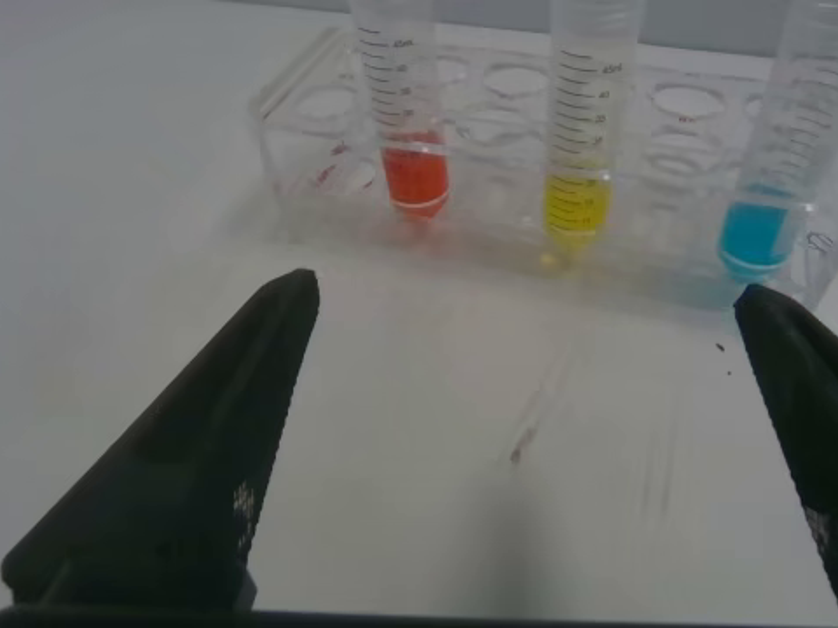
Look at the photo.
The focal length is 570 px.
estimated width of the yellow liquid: 1.0 inches.
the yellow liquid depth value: 8.9 inches.
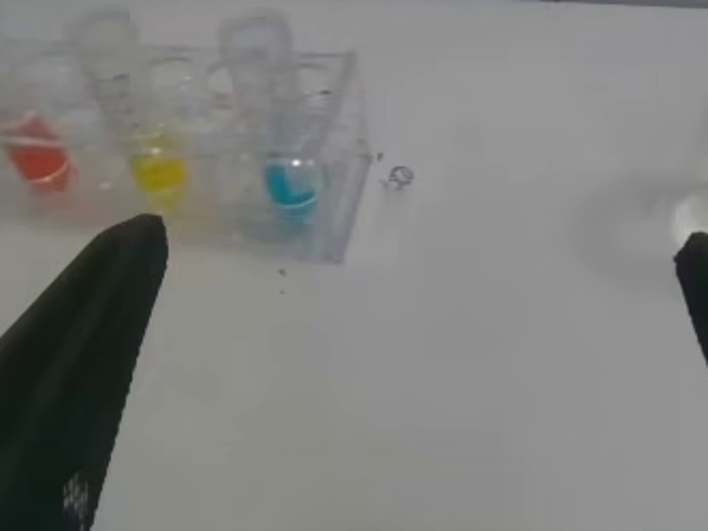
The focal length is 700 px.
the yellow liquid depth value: 13.9 inches.
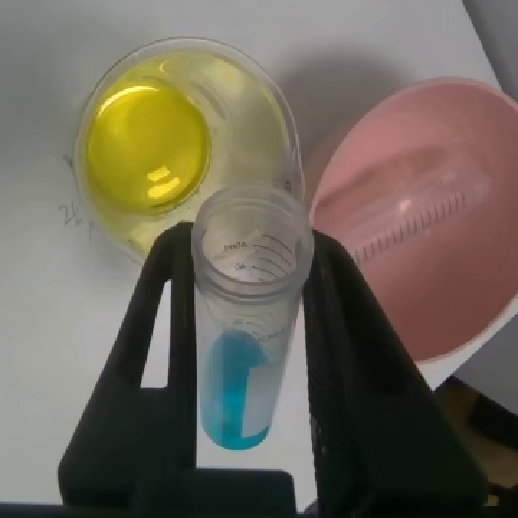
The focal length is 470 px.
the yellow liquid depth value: 9.8 inches.
